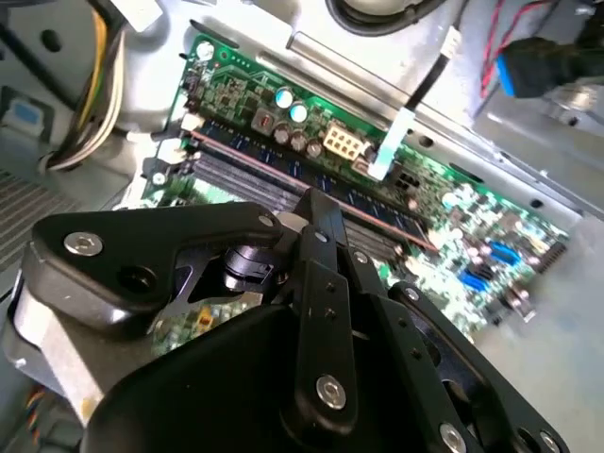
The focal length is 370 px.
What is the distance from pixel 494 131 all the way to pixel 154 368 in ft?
0.625

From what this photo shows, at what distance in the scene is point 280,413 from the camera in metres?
0.062

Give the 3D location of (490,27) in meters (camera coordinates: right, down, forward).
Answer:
(0.095, -0.099, 0.185)

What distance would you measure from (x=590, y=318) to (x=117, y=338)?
0.790 ft

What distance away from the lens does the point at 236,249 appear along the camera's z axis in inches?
4.11

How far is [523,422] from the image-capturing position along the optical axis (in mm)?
82

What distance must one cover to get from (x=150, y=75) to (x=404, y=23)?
129 mm

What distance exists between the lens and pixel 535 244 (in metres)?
0.231

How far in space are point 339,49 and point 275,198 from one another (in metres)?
0.085

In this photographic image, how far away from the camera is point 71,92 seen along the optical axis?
7.67 inches

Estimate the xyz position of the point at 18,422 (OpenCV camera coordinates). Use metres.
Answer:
(-0.152, 0.106, 0.200)

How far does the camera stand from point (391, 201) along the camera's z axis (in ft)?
0.714

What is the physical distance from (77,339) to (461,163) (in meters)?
0.211

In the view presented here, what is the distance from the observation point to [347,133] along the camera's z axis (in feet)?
0.613

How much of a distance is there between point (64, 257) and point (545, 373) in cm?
25.2

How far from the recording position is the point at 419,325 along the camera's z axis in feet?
0.358

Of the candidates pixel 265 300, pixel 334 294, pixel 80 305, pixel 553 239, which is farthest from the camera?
pixel 553 239

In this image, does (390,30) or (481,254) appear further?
(481,254)

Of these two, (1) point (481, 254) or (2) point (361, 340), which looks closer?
(2) point (361, 340)

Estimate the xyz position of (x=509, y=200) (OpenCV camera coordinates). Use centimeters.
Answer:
(12.5, -1.5, 22.2)

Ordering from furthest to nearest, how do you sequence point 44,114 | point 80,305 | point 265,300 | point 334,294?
point 44,114
point 265,300
point 334,294
point 80,305

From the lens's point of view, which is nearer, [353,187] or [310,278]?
[310,278]

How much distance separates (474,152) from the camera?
0.217 meters
